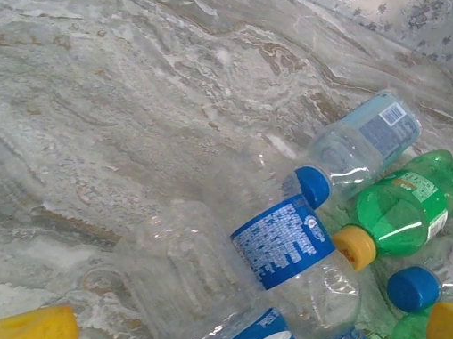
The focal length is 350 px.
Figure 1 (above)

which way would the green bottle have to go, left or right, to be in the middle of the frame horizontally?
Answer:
left
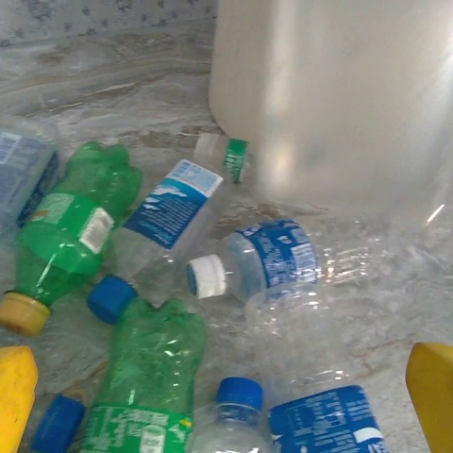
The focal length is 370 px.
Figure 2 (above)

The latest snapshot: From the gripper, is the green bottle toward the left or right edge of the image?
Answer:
left
